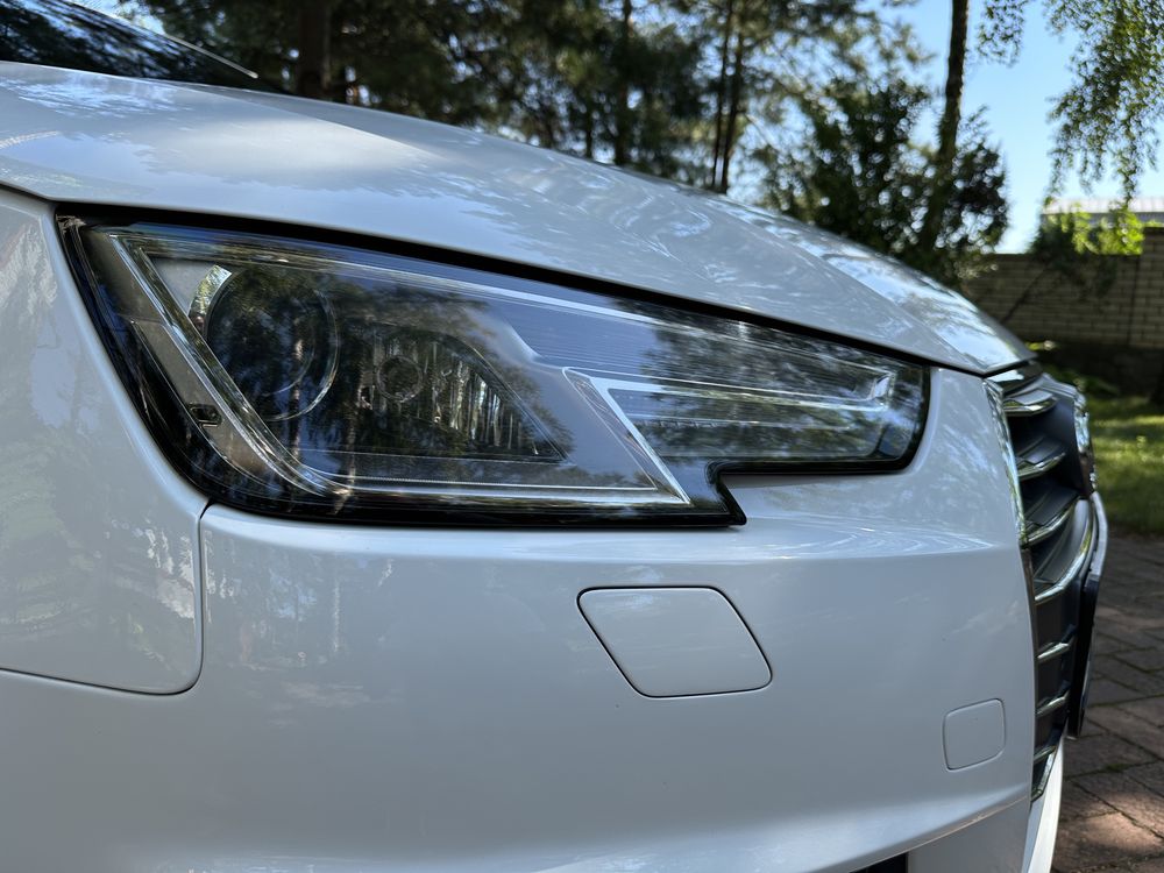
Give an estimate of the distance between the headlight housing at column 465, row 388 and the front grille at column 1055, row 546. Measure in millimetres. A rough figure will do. 542
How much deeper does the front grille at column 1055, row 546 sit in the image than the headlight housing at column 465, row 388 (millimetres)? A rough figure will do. 171
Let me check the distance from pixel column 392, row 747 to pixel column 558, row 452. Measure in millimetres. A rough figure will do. 248
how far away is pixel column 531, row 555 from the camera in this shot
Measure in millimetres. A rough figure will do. 1088
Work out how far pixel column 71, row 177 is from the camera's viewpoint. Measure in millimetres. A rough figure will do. 1093
